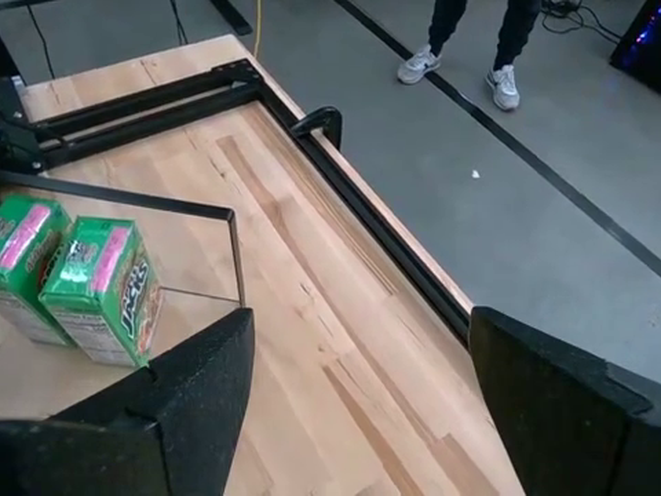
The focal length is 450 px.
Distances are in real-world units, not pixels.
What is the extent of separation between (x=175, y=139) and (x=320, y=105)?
1.468 metres

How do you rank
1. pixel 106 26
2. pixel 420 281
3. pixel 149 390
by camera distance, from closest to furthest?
pixel 149 390 < pixel 420 281 < pixel 106 26

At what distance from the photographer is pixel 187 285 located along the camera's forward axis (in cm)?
49.1

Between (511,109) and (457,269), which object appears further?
(511,109)

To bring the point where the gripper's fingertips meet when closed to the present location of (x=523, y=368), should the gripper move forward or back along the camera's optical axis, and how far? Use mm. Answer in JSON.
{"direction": "back", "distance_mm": 27}

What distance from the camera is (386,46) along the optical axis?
231.1 centimetres

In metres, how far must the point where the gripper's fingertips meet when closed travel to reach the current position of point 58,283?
0.266

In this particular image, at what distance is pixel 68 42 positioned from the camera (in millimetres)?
2146

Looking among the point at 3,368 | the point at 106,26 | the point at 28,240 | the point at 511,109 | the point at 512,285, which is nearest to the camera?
the point at 28,240

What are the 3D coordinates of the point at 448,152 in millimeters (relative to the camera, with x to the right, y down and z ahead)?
(491, -399, 1880)

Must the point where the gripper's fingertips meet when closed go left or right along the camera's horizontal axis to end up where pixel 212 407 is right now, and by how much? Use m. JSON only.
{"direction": "left", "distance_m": 0.029}

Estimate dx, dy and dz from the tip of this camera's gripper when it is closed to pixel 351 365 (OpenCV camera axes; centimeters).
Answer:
(1.2, 10.0, 34.4)

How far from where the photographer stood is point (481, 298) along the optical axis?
4.884 ft

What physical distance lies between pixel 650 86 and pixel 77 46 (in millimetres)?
2835

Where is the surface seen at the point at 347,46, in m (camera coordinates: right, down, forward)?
(0.088, -1.029, 2.287)

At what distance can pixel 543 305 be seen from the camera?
149.1 centimetres

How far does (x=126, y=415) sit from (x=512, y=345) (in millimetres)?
67

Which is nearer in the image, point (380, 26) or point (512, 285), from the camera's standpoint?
point (512, 285)

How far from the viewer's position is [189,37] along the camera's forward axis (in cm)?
224.2

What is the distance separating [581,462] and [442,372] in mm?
408

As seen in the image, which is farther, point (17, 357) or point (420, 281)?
point (420, 281)

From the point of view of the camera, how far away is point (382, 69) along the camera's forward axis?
2.187 meters

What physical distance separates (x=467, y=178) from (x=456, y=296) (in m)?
1.407

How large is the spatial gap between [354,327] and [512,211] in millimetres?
1426

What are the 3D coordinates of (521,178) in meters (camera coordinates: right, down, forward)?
(0.772, -0.281, 1.823)

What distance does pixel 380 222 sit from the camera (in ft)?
1.790

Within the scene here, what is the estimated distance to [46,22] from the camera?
2.225 meters
